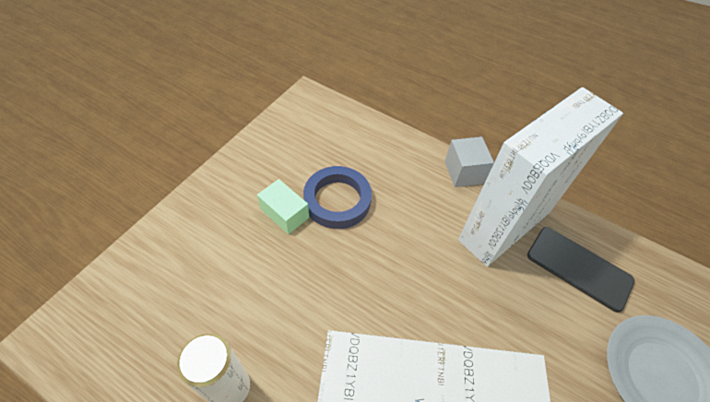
How far from the camera would you say the plate at <668, 372> is?
57.6 centimeters
Estimate the distance between the camera and the can at <214, 372>.
43.2 centimeters
What's the depth to the box at <536, 172>?
48.6 centimeters
Which is farther from the spot the photo was taken from, the surface at <103, 302> or the block at <468, 161>?
the block at <468, 161>
Assess if the surface at <11, 346> is at a larger distance from the camera than the surface at <257, 70>. Answer yes or no.
no
